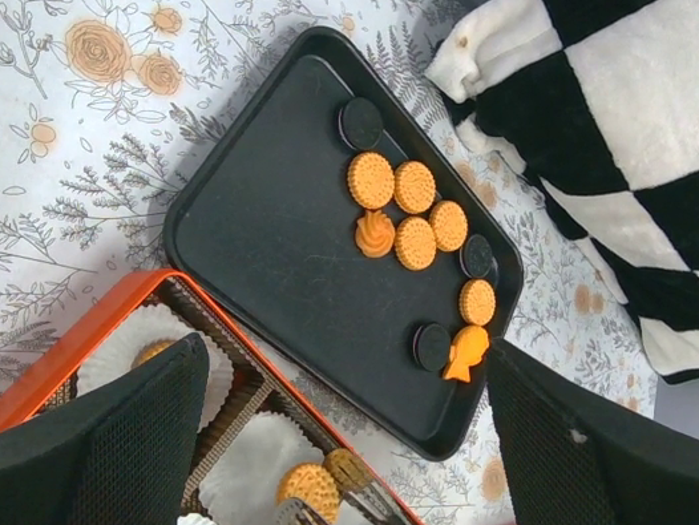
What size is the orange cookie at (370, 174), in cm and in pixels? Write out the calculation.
Actual size: about 4.8 cm
Endpoints: (370, 153), (370, 209)
Size in the image = 209 - 153 = 56 px
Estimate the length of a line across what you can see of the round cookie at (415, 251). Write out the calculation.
Actual size: about 4.8 cm
Endpoints: (415, 217), (415, 270)
Size in the image = 270 - 217 = 53 px
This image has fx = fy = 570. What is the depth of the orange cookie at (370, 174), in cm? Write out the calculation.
Distance from the camera = focal length * actual size / size in the image = 570 * 4.8 / 56 = 48.9 cm
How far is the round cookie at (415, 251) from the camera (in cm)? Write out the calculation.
Distance from the camera = focal length * actual size / size in the image = 570 * 4.8 / 53 = 51.6 cm
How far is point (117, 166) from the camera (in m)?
0.37
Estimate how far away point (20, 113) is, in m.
0.33
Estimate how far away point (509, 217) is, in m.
0.63
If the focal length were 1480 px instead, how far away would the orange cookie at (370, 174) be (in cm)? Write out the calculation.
Distance from the camera = focal length * actual size / size in the image = 1480 * 4.8 / 56 = 126.9 cm
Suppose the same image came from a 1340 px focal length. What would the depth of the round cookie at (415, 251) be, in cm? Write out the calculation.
Distance from the camera = focal length * actual size / size in the image = 1340 * 4.8 / 53 = 121.4 cm
